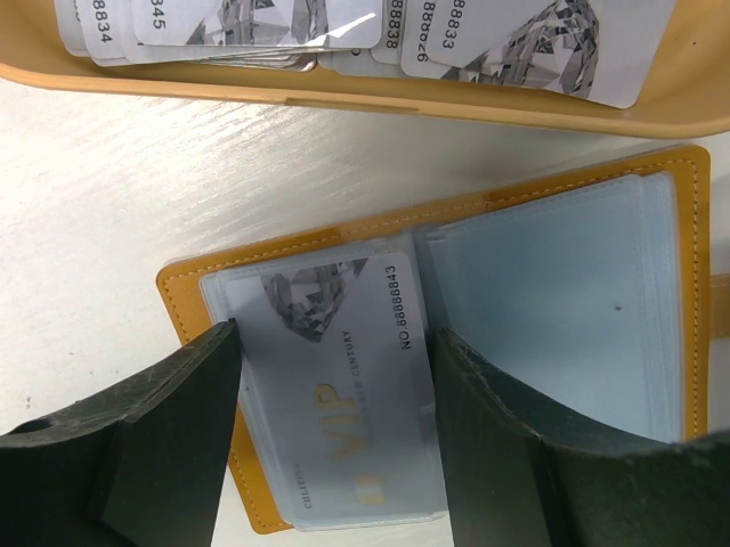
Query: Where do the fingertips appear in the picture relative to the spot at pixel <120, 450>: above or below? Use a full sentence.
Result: The fingertips appear above the spot at pixel <120, 450> in the picture.
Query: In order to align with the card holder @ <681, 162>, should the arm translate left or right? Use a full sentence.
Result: To reach the card holder @ <681, 162>, the hand has to go right.
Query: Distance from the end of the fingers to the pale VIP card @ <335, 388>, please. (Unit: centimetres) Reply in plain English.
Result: Straight-line range from the fingertips to the pale VIP card @ <335, 388>: 1.7cm.
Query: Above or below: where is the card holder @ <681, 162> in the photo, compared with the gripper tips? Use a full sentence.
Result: In the photo, the card holder @ <681, 162> is above the gripper tips.
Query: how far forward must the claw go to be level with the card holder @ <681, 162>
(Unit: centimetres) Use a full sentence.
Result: The remaining forward travel before the fingers are even with the card holder @ <681, 162> is 2.9cm.
